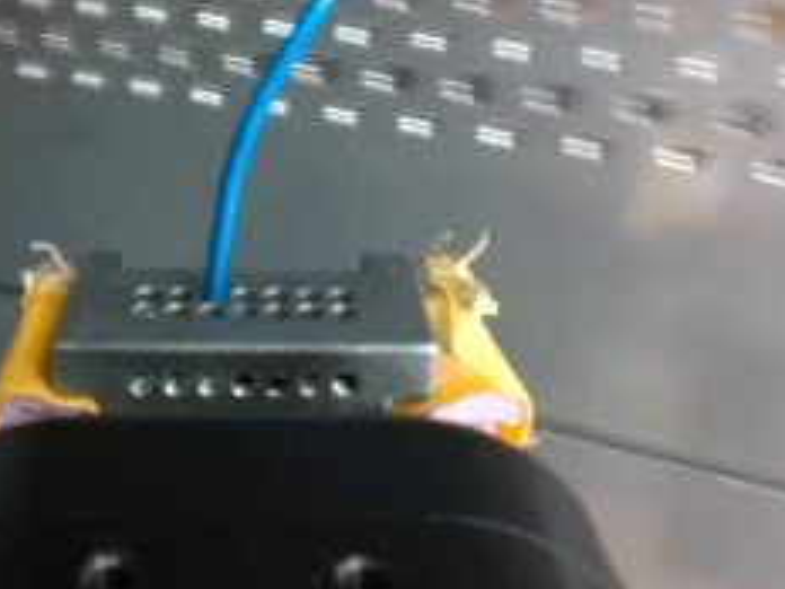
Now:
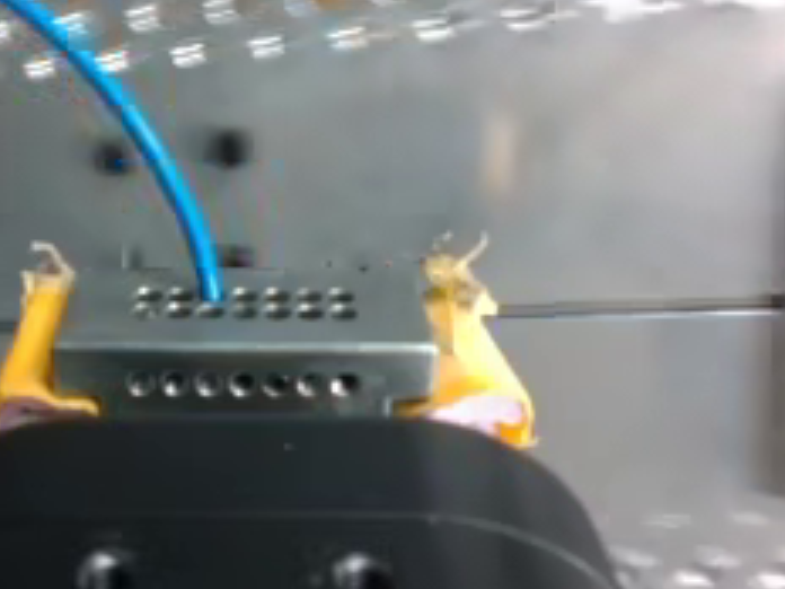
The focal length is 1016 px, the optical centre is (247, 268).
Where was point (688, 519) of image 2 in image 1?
out of view
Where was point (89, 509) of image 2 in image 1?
on the gripper
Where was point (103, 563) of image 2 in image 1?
on the gripper
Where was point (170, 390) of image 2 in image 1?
moved
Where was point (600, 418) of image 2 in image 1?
out of view
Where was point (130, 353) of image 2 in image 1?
moved
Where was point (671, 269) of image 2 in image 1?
out of view
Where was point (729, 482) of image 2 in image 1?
out of view
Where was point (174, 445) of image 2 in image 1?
on the gripper
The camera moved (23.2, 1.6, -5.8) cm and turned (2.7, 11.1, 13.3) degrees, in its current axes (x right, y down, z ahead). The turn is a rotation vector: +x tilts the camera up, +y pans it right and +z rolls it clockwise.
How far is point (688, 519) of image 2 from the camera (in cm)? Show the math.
Same point in image 1: out of view, so can't triangulate
Depth by eye ≈ 25.3 cm
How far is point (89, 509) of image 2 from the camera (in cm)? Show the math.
Same point in image 1: it moves with the camera, so can't triangulate
Depth by eye ≈ 7.9 cm
